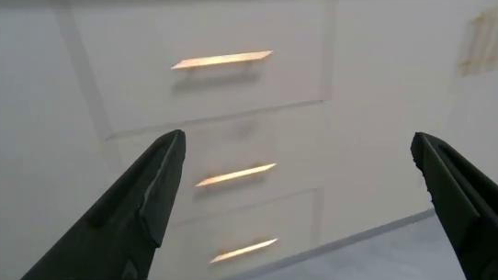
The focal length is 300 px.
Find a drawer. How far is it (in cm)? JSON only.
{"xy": [148, 28], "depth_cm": 42.8}
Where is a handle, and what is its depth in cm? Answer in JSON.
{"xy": [191, 63], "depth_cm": 47.3}
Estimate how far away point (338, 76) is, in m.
0.599
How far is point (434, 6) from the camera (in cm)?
59.9
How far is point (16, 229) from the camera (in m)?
0.509
